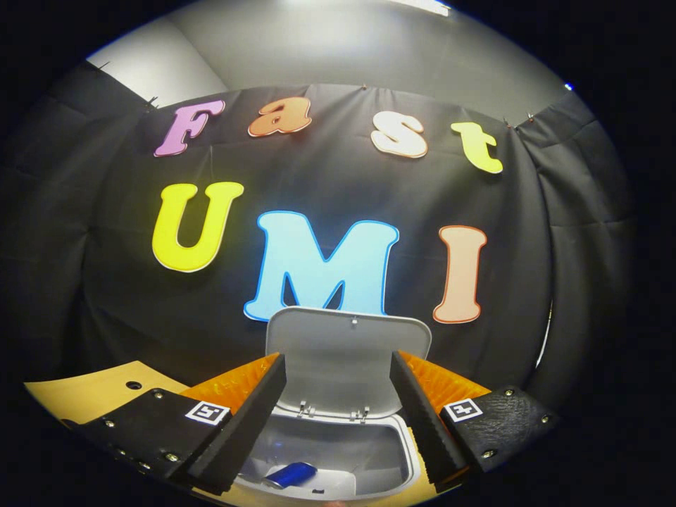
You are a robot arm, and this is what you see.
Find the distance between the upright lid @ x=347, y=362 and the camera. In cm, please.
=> 22.6
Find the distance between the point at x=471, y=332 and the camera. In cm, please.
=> 49.7
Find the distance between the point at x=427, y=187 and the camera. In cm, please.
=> 54.2
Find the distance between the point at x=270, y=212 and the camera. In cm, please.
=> 52.2
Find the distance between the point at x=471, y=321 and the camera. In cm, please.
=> 50.1
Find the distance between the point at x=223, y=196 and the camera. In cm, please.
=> 52.5
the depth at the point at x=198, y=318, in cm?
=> 47.8
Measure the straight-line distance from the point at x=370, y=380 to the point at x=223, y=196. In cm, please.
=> 57.1
